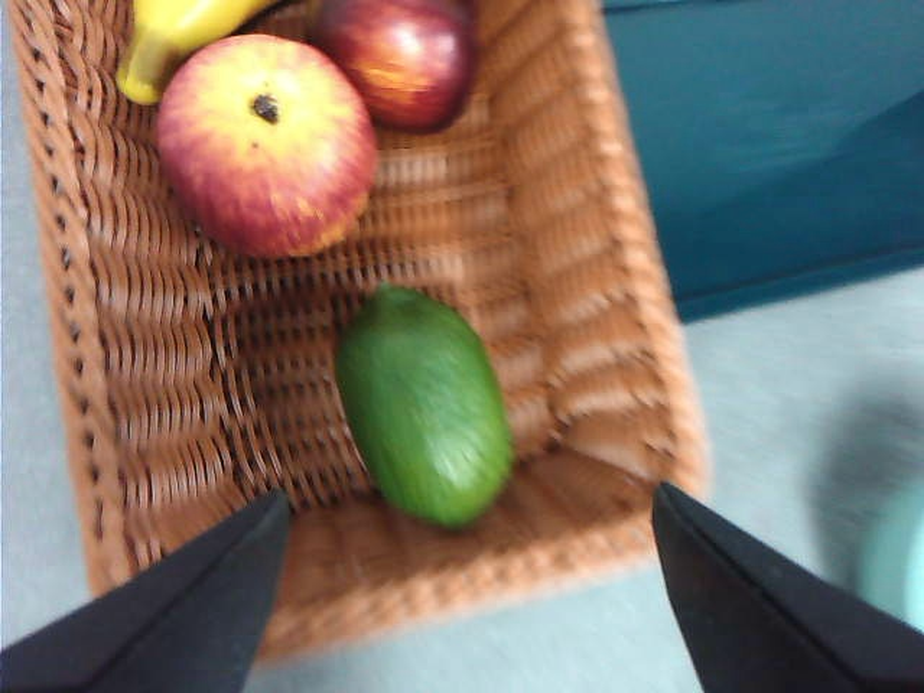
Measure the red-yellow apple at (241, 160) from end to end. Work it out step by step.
Actual span ~ 6.5 cm
Edge pixels: (178, 195), (358, 97)
Span in pixels = sqrt((358 - 178)**2 + (195 - 97)**2) = 205 px
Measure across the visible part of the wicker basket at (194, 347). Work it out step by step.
Actual span ~ 19.5 cm
Edge pixels: (53, 340), (658, 260)
Span in pixels = sqrt((658 - 53)**2 + (340 - 260)**2) = 610 px
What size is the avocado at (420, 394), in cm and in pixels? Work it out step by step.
Actual span ~ 8.7 cm
Edge pixels: (384, 285), (464, 525)
Span in pixels = sqrt((464 - 384)**2 + (525 - 285)**2) = 253 px
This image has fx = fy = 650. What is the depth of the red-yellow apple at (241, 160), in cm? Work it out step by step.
Depth = focal length * actual span / span in pixels = 650 * 6.5 / 205 = 20.6 cm
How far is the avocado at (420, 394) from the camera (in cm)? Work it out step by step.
Depth = focal length * actual span / span in pixels = 650 * 8.7 / 253 = 22.4 cm
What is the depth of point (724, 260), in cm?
30.6
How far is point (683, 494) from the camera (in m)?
0.115
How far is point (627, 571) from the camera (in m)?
0.276
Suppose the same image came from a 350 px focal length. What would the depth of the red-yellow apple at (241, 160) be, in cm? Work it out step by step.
Depth = focal length * actual span / span in pixels = 350 * 6.5 / 205 = 11.1 cm
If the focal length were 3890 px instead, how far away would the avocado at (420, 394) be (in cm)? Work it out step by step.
Depth = focal length * actual span / span in pixels = 3890 * 8.7 / 253 = 133.8 cm
